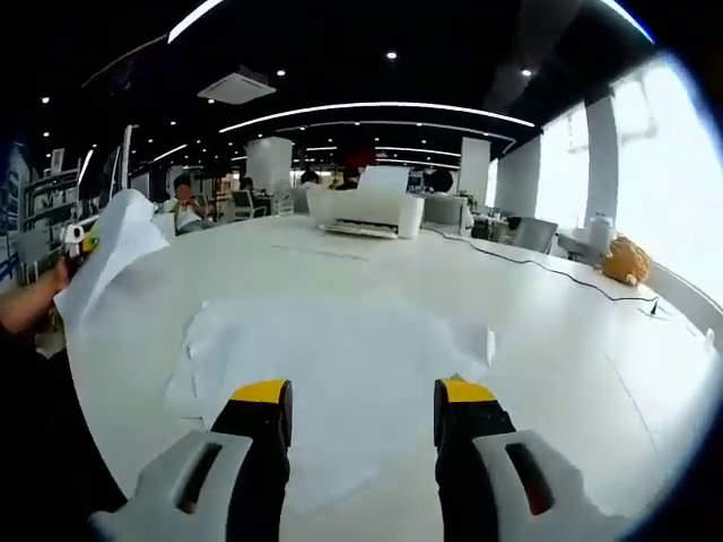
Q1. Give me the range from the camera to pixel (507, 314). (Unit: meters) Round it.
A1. 0.32m

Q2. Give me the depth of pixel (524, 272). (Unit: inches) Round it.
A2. 21in

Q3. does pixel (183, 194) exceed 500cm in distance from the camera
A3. no

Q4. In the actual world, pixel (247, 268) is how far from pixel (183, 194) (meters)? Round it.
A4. 2.54m

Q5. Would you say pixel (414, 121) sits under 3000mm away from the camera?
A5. no

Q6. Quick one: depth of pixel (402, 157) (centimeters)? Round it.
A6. 544cm

